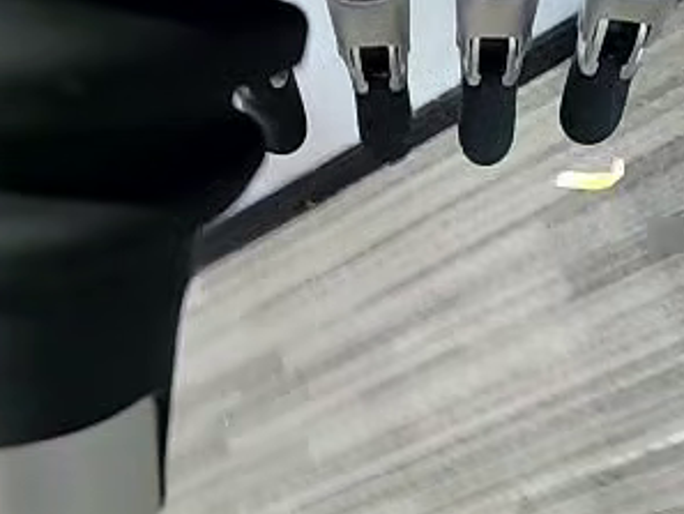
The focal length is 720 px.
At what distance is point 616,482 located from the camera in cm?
62.5

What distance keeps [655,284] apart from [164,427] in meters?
0.653

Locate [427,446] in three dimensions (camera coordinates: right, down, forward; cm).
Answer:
(8.9, 19.8, 74.3)

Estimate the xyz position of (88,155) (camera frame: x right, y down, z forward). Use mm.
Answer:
(-19, -8, 60)

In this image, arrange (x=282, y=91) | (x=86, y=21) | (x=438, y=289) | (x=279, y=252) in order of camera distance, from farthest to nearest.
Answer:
1. (x=279, y=252)
2. (x=438, y=289)
3. (x=282, y=91)
4. (x=86, y=21)

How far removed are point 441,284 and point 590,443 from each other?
23.7cm

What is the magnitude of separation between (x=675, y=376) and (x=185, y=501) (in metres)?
0.601

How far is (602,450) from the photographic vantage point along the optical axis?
640 mm

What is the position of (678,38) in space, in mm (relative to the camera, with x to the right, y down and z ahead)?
(335, -218, 714)

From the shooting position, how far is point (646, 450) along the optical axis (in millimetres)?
619

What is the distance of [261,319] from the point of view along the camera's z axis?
3.017 feet

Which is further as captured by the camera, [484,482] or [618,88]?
[484,482]

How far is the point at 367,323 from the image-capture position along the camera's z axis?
0.830 meters

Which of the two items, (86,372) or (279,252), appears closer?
(86,372)

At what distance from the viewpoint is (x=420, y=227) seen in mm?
827

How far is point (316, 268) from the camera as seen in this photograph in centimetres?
89.3

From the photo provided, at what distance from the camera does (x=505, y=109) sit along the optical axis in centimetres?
17.8

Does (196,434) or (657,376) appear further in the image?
(196,434)

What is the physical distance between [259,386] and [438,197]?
0.316m

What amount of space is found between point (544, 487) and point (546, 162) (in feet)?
1.099

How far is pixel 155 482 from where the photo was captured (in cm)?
8.2

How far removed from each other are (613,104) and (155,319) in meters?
0.127

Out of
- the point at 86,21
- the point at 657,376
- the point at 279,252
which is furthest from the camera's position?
the point at 279,252
